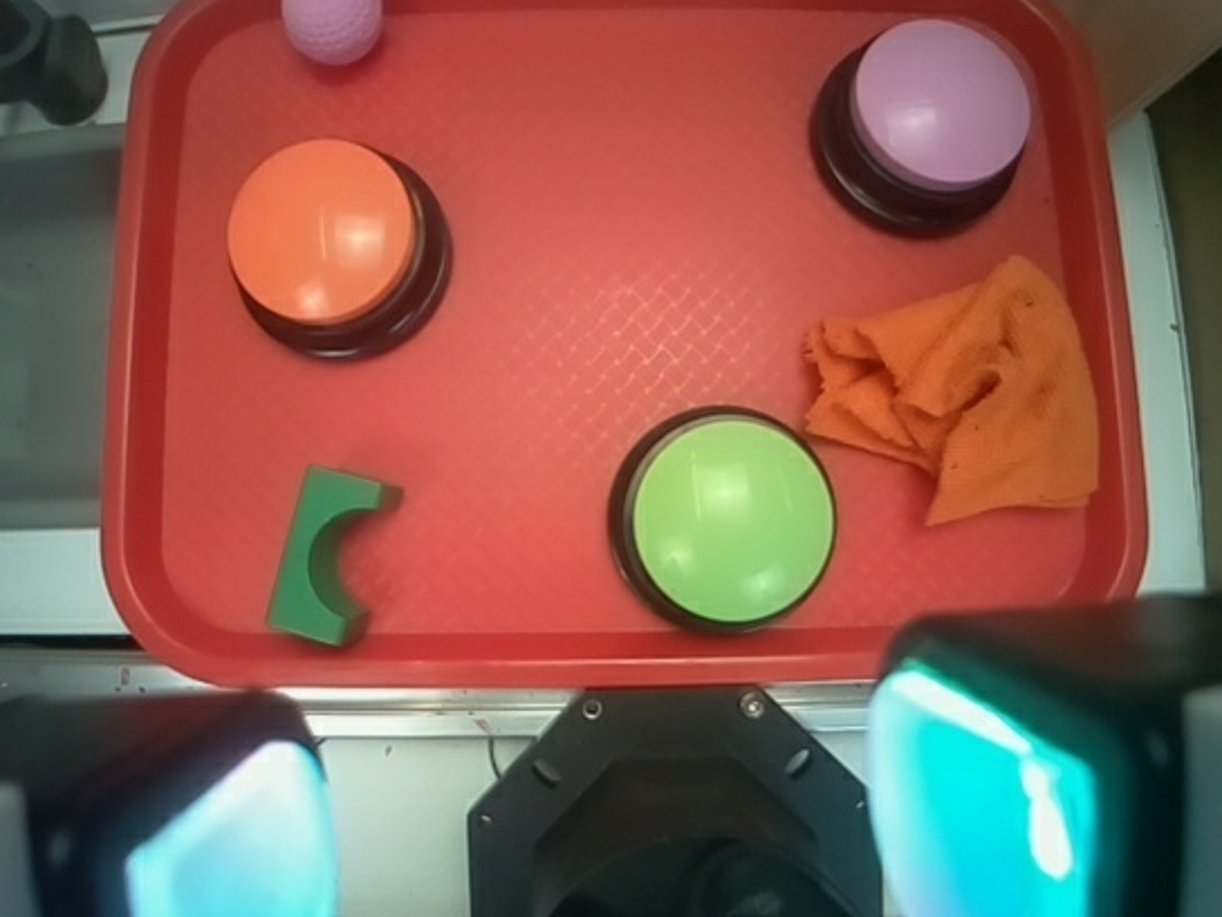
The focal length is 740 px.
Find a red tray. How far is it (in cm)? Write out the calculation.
Location: (597, 108)
Edge pixels: (115, 319), (1126, 319)
Span in pixels = 1126 - 115 = 1011 px
True span: about 40.0 cm
Distance = focal length * true span / span in pixels = 740 * 40.0 / 1011 = 29.3 cm
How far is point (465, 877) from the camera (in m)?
0.282
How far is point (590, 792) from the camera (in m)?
0.260
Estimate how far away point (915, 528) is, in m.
0.291
